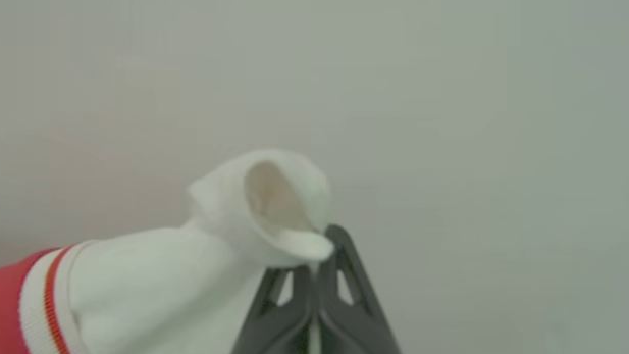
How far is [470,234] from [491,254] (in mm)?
19

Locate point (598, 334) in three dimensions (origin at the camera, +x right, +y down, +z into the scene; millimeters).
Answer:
(179, 98, 305)

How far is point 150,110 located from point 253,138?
5.8cm

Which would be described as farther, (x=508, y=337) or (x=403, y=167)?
(x=508, y=337)

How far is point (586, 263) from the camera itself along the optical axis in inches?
11.17

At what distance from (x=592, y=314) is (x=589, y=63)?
0.156m

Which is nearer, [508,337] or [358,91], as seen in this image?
[358,91]

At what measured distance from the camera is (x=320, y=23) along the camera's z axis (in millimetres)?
244

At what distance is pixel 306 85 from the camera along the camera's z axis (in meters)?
0.257

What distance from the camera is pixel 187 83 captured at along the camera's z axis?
10.39 inches

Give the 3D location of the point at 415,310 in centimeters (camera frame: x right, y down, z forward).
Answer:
(6.4, 8.5, 31.3)

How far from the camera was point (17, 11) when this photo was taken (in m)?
0.258

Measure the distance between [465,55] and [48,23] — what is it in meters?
0.211

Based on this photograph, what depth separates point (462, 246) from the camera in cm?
28.8

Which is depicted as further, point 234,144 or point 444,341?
point 444,341

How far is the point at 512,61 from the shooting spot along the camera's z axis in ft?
0.791

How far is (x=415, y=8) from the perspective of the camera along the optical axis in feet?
0.775

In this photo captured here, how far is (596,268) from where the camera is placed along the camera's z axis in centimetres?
28.4

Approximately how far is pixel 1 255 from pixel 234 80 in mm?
216

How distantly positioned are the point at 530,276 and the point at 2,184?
0.329m

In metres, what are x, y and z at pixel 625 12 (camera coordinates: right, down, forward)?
(0.139, -0.074, 0.226)
